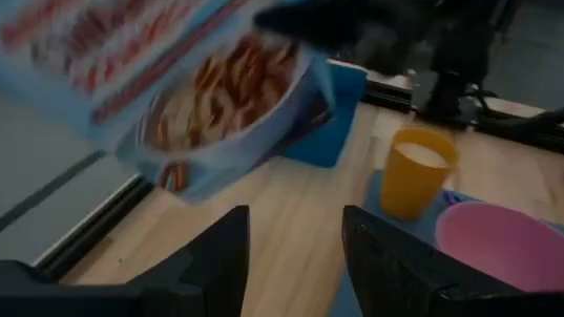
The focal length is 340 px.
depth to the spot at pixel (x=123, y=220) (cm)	40.5
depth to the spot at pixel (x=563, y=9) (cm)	518.5
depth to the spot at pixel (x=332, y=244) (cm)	41.3
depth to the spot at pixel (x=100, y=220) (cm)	38.5
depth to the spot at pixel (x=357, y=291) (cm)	9.4
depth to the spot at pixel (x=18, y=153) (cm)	178.7
